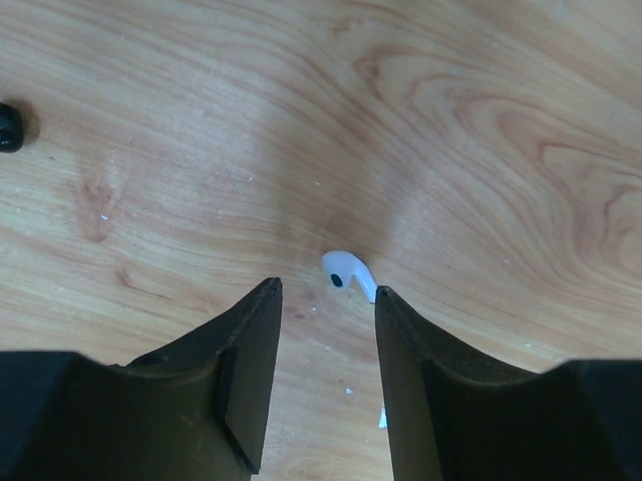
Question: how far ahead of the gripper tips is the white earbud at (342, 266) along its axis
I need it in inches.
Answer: Estimated 0.6in.

